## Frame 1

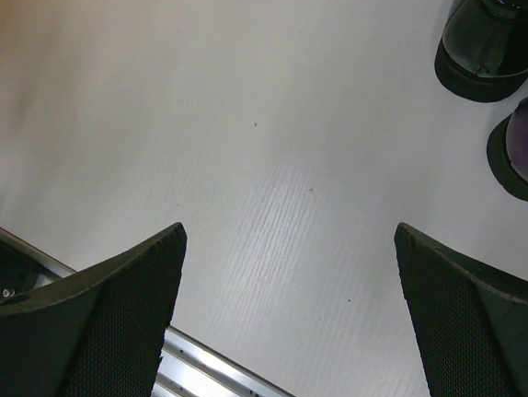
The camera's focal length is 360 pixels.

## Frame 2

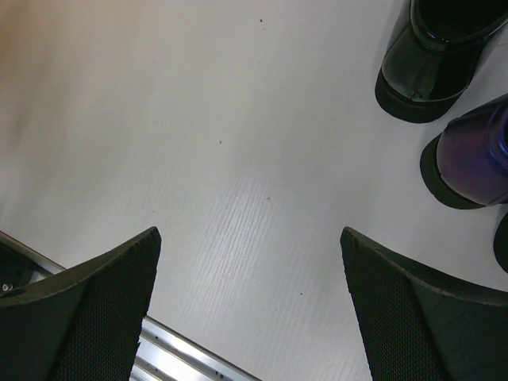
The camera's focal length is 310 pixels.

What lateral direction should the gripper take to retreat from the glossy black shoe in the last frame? left
